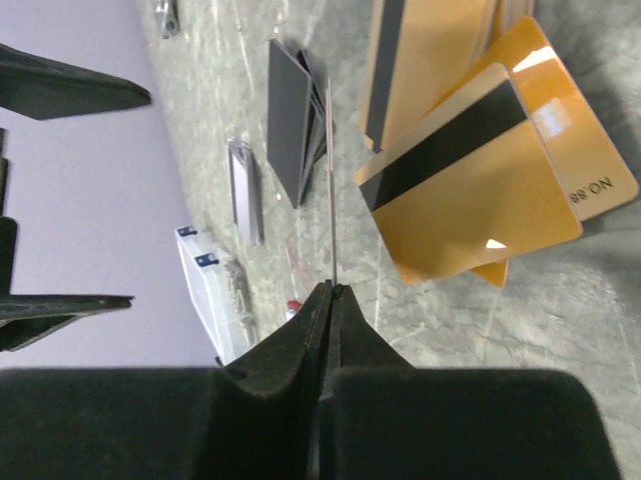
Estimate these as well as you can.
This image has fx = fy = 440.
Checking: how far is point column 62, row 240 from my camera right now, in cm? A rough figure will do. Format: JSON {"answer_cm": 76}
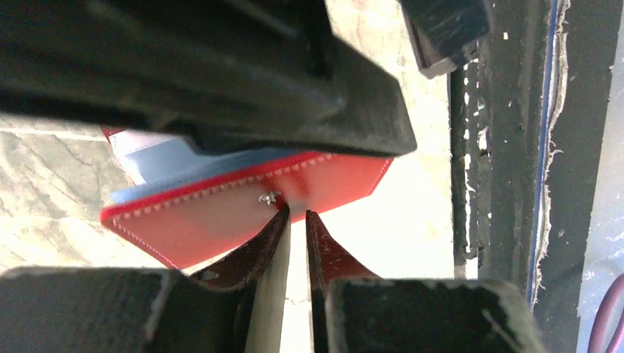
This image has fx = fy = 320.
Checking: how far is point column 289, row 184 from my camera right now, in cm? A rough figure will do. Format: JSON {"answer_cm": 13}
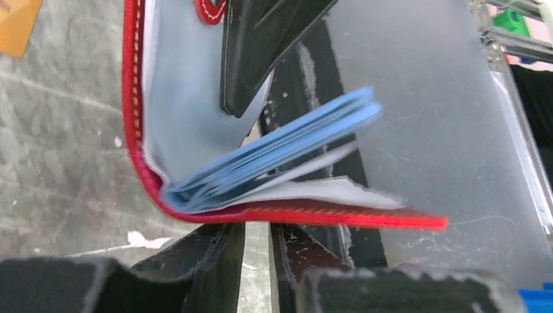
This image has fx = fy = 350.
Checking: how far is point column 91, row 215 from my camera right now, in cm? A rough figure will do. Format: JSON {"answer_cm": 26}
